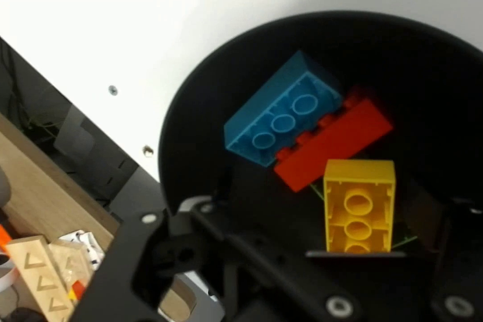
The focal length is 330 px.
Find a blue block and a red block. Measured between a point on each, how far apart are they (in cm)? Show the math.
Blue block: pixel (298, 96), depth ≈ 15.3 cm
Red block: pixel (345, 133), depth ≈ 15.6 cm
Difference across the image ≈ 2.8 cm
Depth difference = 15.6 − 15.3 = 0.3 cm
Straight-line distance = √(difference across the image² + depth difference²) = √(2.8² + 0.3²) = 2.8 cm
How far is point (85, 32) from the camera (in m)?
0.237
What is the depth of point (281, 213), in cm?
22.4
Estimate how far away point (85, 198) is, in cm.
50.6
